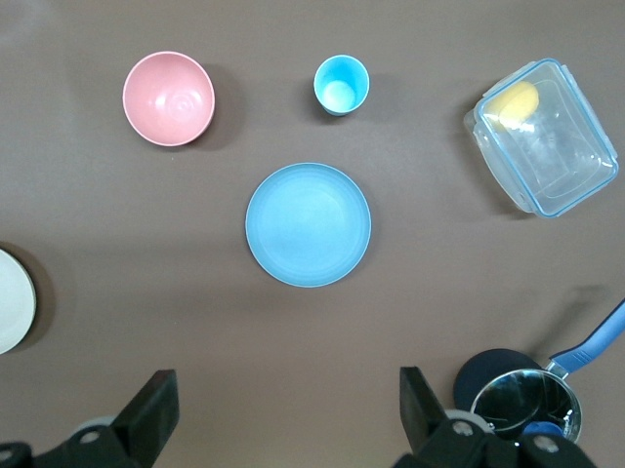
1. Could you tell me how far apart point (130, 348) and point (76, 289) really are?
137 millimeters.
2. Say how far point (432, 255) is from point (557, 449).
554 millimeters.
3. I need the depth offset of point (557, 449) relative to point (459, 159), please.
-517 millimeters.
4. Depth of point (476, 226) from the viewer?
621 millimeters.
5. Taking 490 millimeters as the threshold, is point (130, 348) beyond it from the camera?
Yes.
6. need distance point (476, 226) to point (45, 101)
732 millimeters.
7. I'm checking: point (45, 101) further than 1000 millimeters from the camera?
No.
